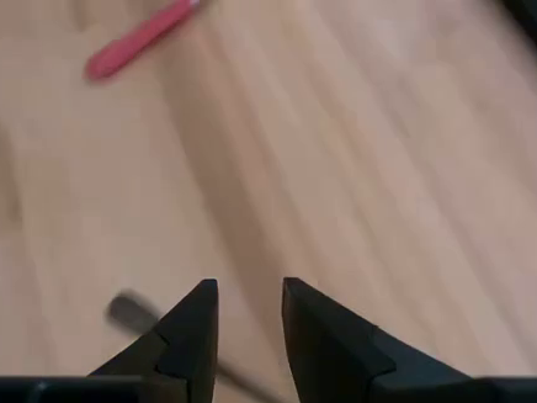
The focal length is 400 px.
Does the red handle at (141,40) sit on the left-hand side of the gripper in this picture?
Yes.

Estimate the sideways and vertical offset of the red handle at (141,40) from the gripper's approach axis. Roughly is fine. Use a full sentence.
The in-plane displacement from the gripper axis to the red handle at (141,40) amounts to 7 centimeters left and 8 centimeters up.

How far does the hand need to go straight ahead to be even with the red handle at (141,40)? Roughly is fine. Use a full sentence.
The fingertips would come level with the red handle at (141,40) after a forward move of 22 centimeters.

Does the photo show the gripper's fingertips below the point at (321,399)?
No.

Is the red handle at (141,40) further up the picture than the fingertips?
Yes.

